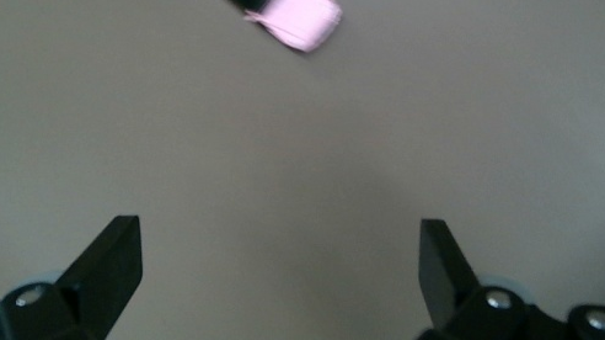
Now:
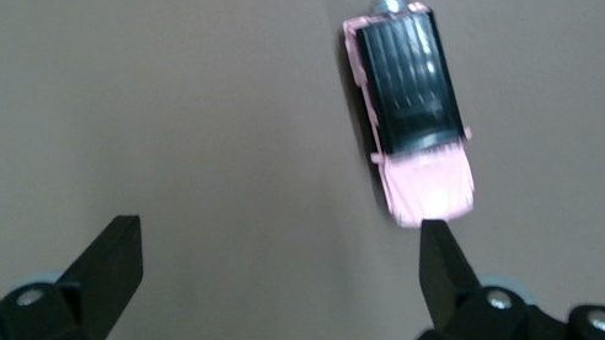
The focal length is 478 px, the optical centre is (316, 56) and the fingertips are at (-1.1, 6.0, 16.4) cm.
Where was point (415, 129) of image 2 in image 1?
out of view
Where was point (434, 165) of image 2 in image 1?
out of view
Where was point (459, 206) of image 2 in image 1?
[326, 14]
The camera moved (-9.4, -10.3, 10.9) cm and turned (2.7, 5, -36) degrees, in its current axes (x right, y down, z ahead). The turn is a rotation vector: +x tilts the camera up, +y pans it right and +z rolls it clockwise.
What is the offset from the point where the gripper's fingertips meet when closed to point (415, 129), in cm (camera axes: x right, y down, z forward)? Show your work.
In image 1: out of view, so can't triangulate
Depth by eye: about 26.4 cm
Right of the camera = (x - centre x) * depth / focal length = (415 - 316) * 26.4 / 478 = 5.5 cm
Down from the camera = (y - centre y) * depth / focal length = (129 - 56) * 26.4 / 478 = 4.0 cm
From the fingertips = (right, down, depth) - fingertips = (5.5, 4.0, 26.4) - (-1.1, 6.0, 16.4) = (6.6, -2.0, 10.0) cm
Between the fingers? no
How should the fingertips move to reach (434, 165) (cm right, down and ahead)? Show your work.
In image 1: out of view, so can't triangulate
Depth by eye: about 27.6 cm
Right of the camera = (x - centre x) * depth / focal length = (434 - 316) * 27.6 / 478 = 6.8 cm
Down from the camera = (y - centre y) * depth / focal length = (165 - 56) * 27.6 / 478 = 6.3 cm
From the fingertips = (right, down, depth) - fingertips = (6.8, 6.3, 27.6) - (-1.1, 6.0, 16.4) = (7.9, 0.3, 11.2) cm
Between the fingers? no
